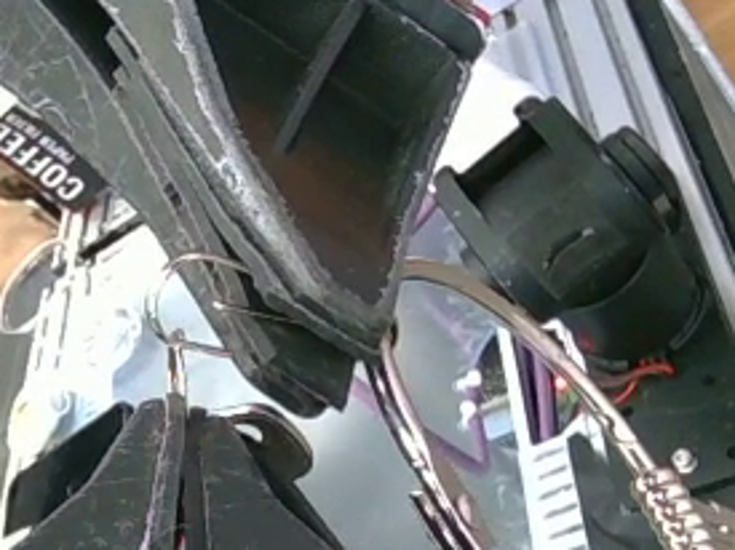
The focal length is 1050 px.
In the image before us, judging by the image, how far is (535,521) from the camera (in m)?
0.525

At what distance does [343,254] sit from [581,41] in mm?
586

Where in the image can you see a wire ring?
(153, 308)

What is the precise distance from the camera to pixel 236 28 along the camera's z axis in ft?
0.626

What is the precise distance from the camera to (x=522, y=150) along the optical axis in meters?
0.461

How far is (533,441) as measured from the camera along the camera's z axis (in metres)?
0.552

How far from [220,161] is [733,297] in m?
0.420

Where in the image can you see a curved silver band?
(581, 383)

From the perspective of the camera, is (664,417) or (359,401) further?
(359,401)

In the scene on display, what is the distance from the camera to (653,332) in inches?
19.99

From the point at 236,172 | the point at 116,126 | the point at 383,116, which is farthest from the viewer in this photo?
the point at 383,116

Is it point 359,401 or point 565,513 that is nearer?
point 565,513

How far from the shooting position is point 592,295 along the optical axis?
18.59 inches

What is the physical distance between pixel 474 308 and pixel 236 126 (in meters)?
0.478

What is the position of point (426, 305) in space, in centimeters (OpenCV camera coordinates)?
(3.4, 1.9, 65.7)

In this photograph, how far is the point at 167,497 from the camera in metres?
0.106

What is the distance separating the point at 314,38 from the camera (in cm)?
19.6

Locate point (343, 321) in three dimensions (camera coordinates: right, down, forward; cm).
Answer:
(-0.4, 0.6, 14.3)

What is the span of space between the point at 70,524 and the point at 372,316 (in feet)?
0.202
